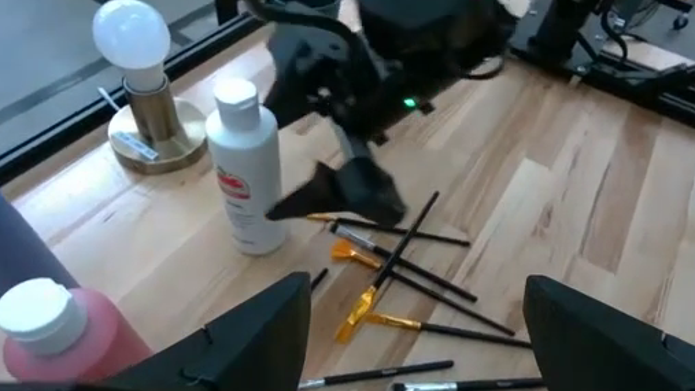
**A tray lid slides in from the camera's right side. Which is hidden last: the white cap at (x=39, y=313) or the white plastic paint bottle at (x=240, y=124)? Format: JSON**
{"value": "the white cap"}

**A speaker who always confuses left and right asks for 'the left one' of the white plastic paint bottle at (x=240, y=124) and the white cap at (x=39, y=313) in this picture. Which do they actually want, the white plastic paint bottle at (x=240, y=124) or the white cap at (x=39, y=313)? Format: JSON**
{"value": "the white plastic paint bottle"}

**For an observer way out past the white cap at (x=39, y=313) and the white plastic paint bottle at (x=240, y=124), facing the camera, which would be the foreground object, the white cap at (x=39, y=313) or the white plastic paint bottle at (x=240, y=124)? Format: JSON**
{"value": "the white plastic paint bottle"}

